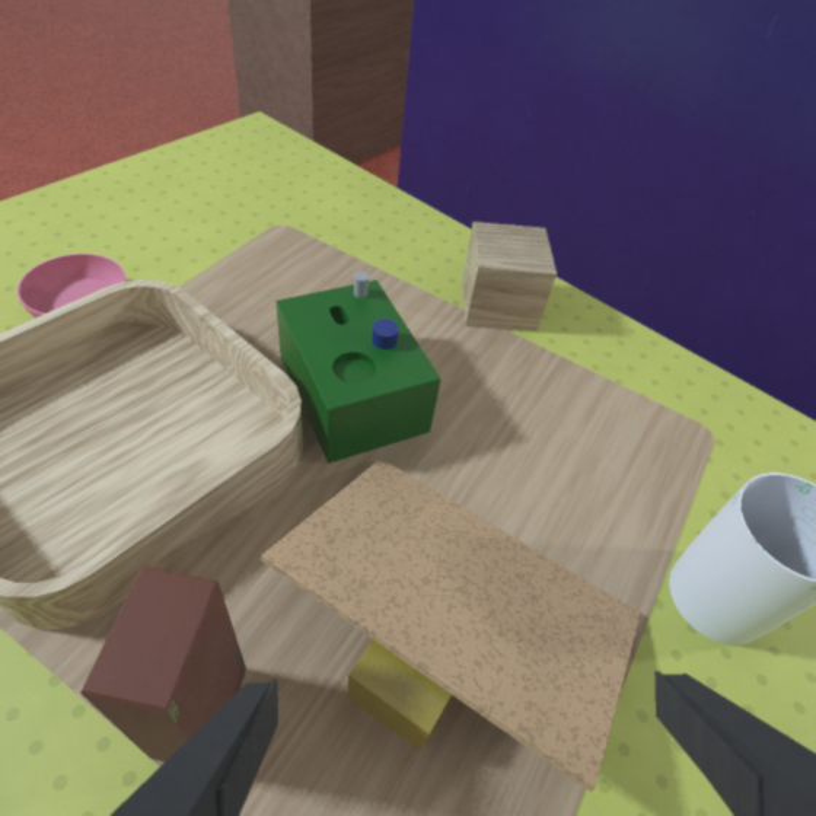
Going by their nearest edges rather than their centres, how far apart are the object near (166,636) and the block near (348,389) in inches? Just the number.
5.2
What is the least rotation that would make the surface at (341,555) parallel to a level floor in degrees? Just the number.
20
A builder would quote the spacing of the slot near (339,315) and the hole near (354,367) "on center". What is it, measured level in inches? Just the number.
1.9
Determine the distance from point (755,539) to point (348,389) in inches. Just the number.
10.0
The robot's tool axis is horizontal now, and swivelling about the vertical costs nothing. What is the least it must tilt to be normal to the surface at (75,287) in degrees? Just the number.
89
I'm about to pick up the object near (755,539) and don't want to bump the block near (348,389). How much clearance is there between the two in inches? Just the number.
6.8
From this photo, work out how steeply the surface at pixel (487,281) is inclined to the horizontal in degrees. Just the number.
90
